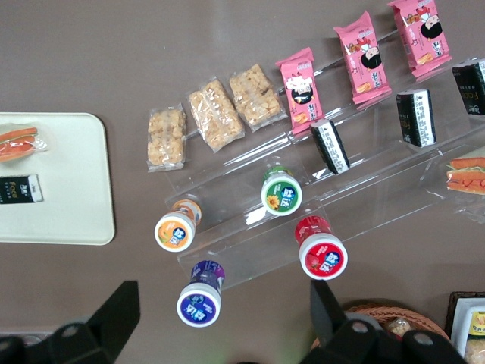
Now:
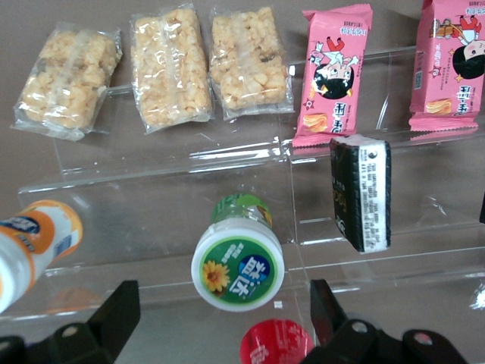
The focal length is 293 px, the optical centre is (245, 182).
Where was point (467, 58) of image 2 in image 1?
[369, 58]
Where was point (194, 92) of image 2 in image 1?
[233, 123]
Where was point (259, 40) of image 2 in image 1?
[257, 84]
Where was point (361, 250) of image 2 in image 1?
[337, 173]
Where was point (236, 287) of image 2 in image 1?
[283, 203]
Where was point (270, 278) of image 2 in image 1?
[296, 195]
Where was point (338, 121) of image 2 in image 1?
[312, 113]
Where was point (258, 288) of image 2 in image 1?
[292, 201]
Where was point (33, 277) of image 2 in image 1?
[195, 229]
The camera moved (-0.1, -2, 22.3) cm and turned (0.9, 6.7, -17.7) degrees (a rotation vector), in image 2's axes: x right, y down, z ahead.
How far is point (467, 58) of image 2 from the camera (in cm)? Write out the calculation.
Same point in image 1: (369, 58)
Lens distortion: small
With the camera's turn undone = (369, 58) rotated by (-0.9, -6.7, 17.7) degrees = (359, 105)
Parallax in x = 359 - 467 = -108 px
Pixels from centre = 359 - 245 = 114 px
Depth = (focal length · move right - pixels from centre · move ahead) / parallax = (293 · (-0.1) - 114 · 22.3) / (-108) = (-29.3 - 2542.2) / (-108) = -2571.5 / (-108) = 23.8 cm
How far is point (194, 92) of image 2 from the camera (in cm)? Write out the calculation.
Same point in image 1: (233, 123)
Lens distortion: small
With the camera's turn undone = (233, 123) rotated by (-0.9, -6.7, 17.7) degrees = (217, 121)
Parallax in y = 121 - 92 = 29 px
Pixels from centre = 121 - 182 = -61 px
Depth = (focal length · move down - pixels from centre · move ahead) / parallax = (293 · (-2) - (-61) · 22.3) / 29 = (-586 - (-1360.3)) / 29 = 774.3 / 29 = 26.7 cm
